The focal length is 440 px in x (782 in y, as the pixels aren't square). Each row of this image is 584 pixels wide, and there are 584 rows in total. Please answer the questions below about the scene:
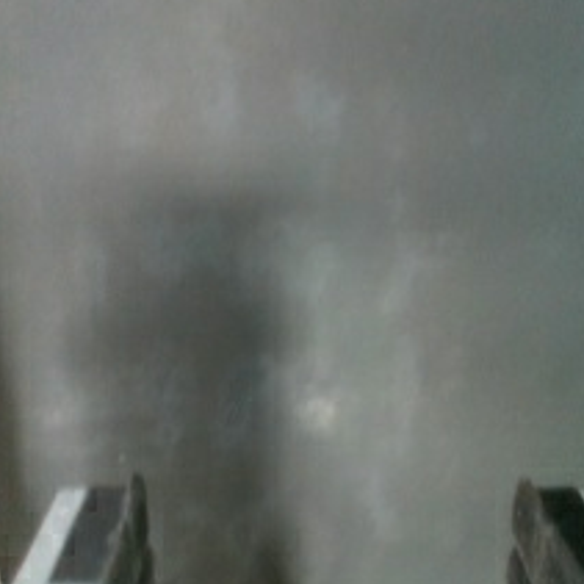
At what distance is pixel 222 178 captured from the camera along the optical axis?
13.8cm

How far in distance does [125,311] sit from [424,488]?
124 millimetres

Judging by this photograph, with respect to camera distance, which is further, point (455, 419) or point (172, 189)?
point (455, 419)

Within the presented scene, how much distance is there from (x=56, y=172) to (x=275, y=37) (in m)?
0.069

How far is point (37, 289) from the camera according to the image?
0.460 feet

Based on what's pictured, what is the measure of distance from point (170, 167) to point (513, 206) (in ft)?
0.382

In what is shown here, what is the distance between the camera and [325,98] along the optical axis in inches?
5.30

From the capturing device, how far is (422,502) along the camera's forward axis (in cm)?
18.4

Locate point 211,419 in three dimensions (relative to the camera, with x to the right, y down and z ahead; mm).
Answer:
(-29, 26, 161)

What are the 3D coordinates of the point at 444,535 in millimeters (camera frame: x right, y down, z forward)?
(66, 60, 191)

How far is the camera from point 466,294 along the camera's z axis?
160mm

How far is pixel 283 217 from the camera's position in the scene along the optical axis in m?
0.144

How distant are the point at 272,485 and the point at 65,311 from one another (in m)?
0.082

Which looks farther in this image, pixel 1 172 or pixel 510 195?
pixel 510 195

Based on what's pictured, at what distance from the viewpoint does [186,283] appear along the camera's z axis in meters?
0.146

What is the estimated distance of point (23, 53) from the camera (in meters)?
0.122

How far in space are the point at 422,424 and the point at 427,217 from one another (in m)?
0.050

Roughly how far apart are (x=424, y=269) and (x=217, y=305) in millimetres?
73

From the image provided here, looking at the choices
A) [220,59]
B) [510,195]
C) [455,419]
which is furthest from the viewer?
[455,419]

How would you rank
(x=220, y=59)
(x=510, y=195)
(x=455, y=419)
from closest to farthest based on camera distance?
(x=220, y=59) → (x=510, y=195) → (x=455, y=419)

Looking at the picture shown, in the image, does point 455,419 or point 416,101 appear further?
point 455,419

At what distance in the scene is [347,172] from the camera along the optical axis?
142 mm

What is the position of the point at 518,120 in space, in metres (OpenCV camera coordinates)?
(0.075, -0.032, 0.144)
